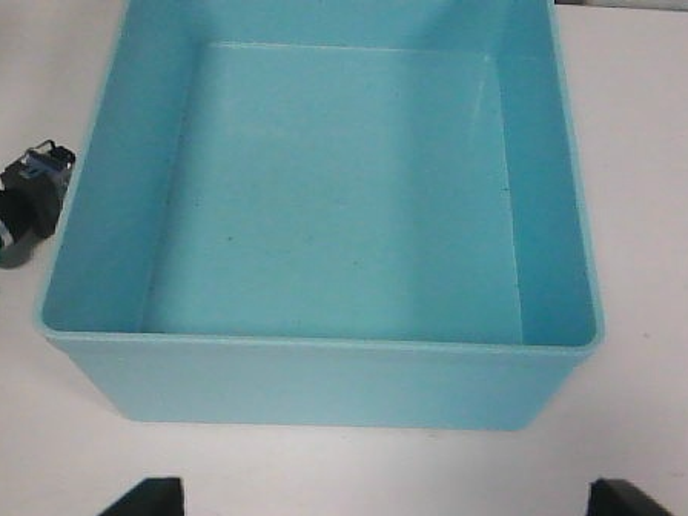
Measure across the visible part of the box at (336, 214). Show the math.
Actual size ≈ 23.4 cm
Edge pixels: (65, 214), (584, 214)
Apparent size = 584 - 65 = 519 px
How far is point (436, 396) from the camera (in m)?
0.361
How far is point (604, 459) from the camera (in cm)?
40.2
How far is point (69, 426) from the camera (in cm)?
39.9
